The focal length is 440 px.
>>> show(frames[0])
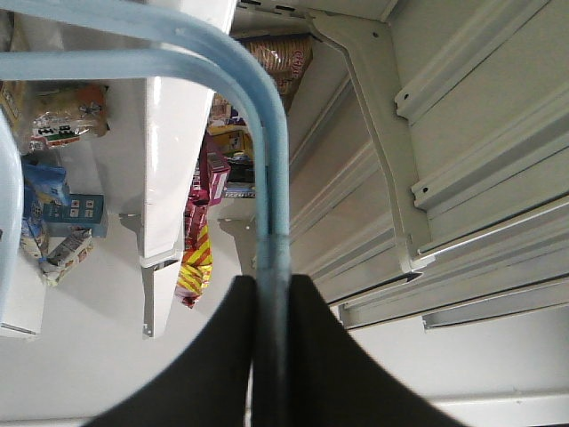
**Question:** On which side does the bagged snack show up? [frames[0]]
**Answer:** left

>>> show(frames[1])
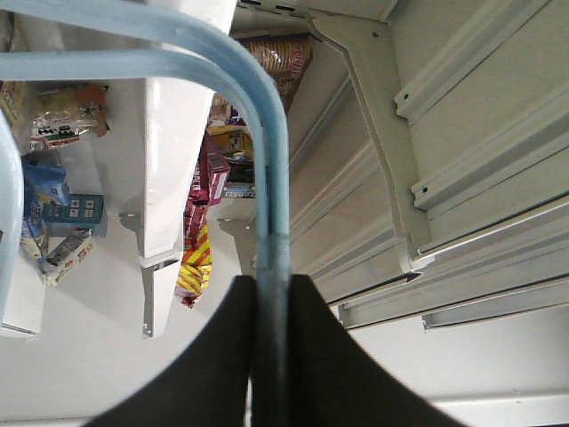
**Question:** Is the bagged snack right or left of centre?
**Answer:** left

